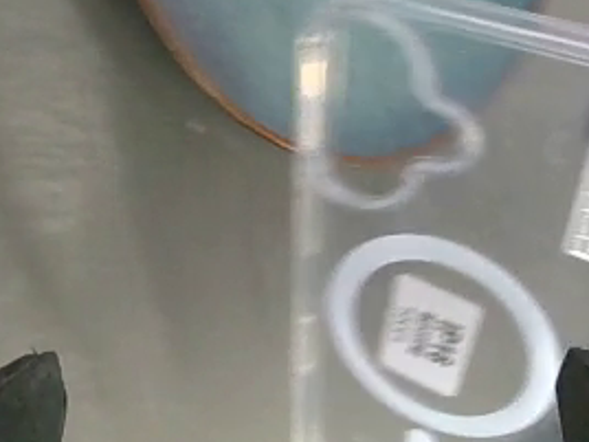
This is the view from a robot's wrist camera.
> Checking: how far is point x=69, y=93 from my camera right now? Roughly is fine.
The distance between the lens and point x=69, y=93 is 272 millimetres.
> What's the depth of point x=113, y=82 in this frame? Roughly is fine.
The range from the camera to point x=113, y=82 is 280 millimetres.
> What's the depth to point x=209, y=150? Roughly is fine.
From where the picture was taken, point x=209, y=150 is about 306 millimetres away.
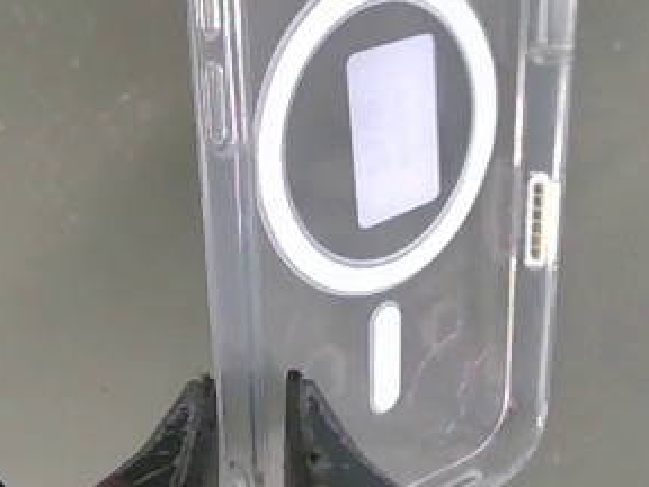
> Checking: how far is point x=345, y=296 from my camera right now? Roughly is fine.
The distance between the lens and point x=345, y=296 is 178 millimetres.
> What's the depth of point x=526, y=91 in this frame? Roughly is fine.
The range from the camera to point x=526, y=91 is 175 millimetres.
> What's the depth to point x=359, y=111? Roughly is fine.
From where the picture was taken, point x=359, y=111 is about 170 millimetres away.
